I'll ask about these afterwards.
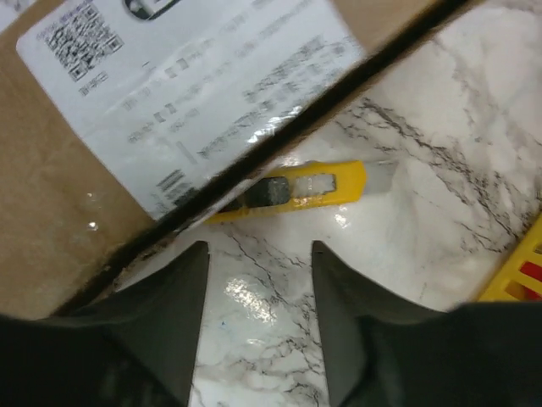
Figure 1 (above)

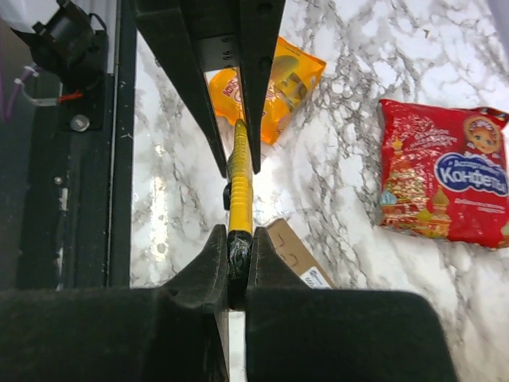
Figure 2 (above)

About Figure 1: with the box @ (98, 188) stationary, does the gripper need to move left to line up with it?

Yes.

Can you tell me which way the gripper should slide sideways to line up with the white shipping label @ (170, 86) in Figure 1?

Left.

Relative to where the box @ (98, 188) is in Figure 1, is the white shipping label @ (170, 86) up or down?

Up.

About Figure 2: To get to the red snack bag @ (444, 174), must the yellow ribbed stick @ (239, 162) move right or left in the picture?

Right.

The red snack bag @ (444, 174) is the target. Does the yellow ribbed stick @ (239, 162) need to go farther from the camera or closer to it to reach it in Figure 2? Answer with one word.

Farther.

